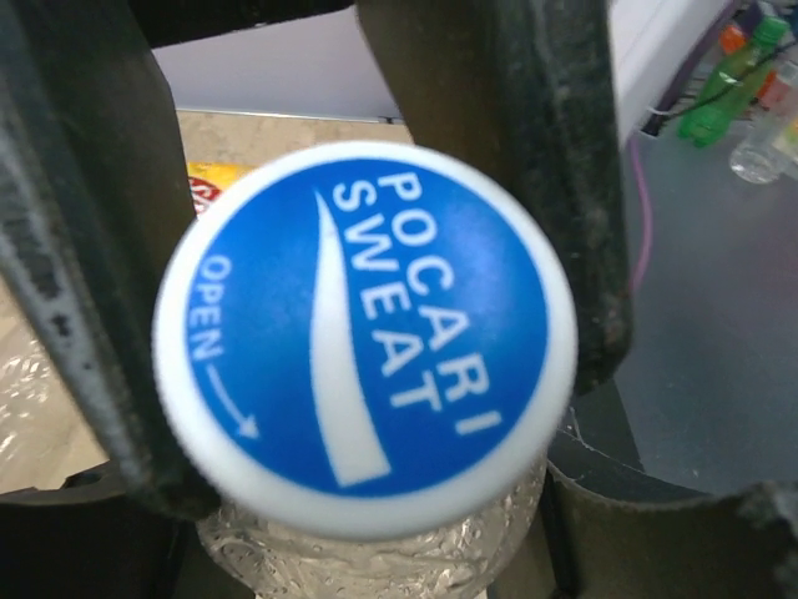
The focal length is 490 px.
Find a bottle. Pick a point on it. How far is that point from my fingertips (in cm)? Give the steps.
Where the fingertips would meet: at (380, 383), depth ≈ 14.8 cm
Bottle: at (705, 125), depth ≈ 65.9 cm
Forward = object depth − fingertip depth = 65.9 − 14.8 = 51.1 cm
Right of the fingertips ≈ 41.7 cm
Down from the fingertips ≈ -26.8 cm
Distance = √(forward² + right² + down²) = √(51.1² + 41.7² + (-26.8)²) = 71.2 cm
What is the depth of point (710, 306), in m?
0.519
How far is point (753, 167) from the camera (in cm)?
65.1
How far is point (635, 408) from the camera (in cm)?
44.0
